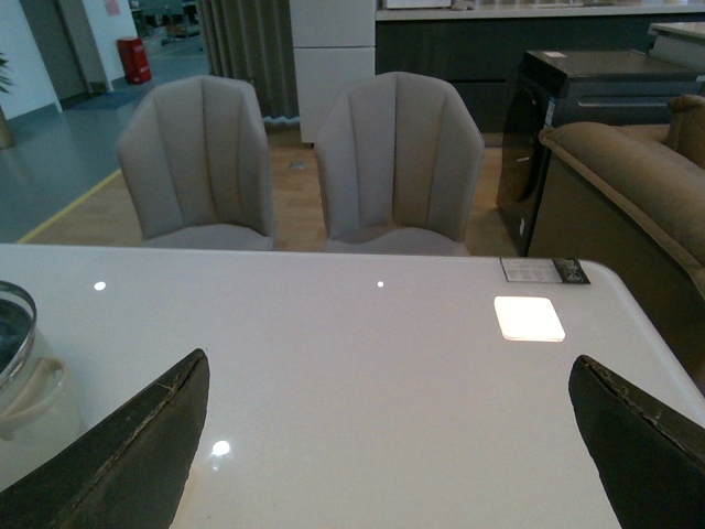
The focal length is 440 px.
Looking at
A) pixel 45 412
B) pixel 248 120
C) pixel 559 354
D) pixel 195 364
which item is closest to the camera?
pixel 195 364

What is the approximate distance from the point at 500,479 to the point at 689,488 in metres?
0.434

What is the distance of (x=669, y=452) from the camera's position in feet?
0.238

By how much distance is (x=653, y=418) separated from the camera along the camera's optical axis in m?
0.077

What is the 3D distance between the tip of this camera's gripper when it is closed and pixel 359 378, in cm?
48.3

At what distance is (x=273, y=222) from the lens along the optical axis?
1.317 m

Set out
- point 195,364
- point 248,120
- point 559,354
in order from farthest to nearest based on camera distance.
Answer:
point 248,120 > point 559,354 > point 195,364

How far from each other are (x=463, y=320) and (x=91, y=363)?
52.8cm

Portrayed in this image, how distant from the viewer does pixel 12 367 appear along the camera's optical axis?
14.46 inches

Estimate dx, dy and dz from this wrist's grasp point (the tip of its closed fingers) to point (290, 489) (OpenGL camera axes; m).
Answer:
(-0.071, -0.199, -0.340)

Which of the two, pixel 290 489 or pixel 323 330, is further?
pixel 323 330

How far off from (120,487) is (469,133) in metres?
1.144

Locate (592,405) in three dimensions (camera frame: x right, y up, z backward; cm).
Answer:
(5.1, -2.9, -9.2)

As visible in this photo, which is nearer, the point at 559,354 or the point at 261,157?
the point at 559,354

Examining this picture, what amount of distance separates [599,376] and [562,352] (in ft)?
1.899

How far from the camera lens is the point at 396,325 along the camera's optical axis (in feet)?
2.160

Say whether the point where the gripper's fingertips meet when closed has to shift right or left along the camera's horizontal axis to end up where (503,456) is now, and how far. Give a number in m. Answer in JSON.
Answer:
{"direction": "right", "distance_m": 0.156}

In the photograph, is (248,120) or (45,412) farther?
(248,120)

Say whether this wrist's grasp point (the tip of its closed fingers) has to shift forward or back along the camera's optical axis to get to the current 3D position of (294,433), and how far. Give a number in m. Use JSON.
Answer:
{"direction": "forward", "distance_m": 0.396}

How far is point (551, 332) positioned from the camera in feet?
2.108

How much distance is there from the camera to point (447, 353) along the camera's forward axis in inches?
23.94

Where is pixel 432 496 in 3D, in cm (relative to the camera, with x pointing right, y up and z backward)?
(8.0, -22.7, -43.6)

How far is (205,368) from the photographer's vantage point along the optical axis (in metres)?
0.098

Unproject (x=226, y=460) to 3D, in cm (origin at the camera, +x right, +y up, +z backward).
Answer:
(-13.5, -20.4, -46.7)

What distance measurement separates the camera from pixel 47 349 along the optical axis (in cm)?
44.0

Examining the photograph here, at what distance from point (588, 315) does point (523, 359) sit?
16.1 centimetres

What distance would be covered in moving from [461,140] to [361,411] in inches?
31.98
